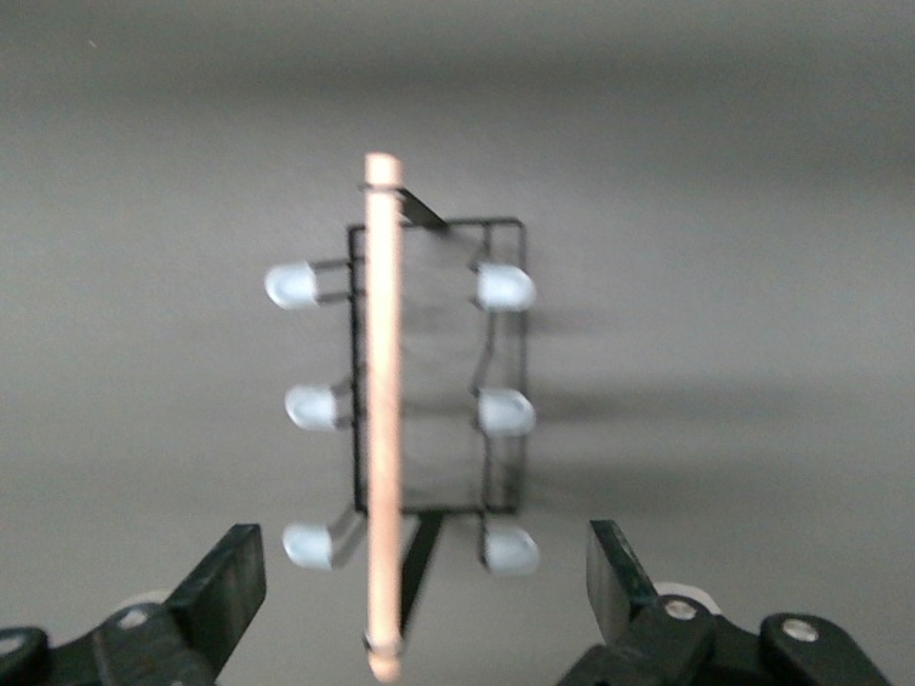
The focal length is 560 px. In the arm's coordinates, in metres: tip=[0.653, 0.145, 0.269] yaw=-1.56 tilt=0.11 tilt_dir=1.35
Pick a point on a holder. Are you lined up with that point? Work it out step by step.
Holder: pixel (501, 359)
Where the gripper would land: (485, 406)
Error right in the picture ≈ 0.013 m
Error up in the picture ≈ 0.037 m
Picture right, in the arm's axes = (cos(yaw), sin(yaw)) = (cos(-1.56), sin(-1.56)) = (0.011, -1.000)
Picture up, in the arm's axes = (-sin(yaw), cos(yaw)) = (1.000, 0.011)
Move = error right × picture right + error up × picture up = 0.013 × (0.011, -1.000) + 0.037 × (1.000, 0.011) = (0.037, -0.013) m
New position = tip + move = (0.653, 0.145) + (0.037, -0.013) = (0.690, 0.132) m
Length of the move = √(0.037² + (-0.013)²) = 0.039 m
Lined up (within 0.02 m)? 0.039 ≥ 0.02, so no
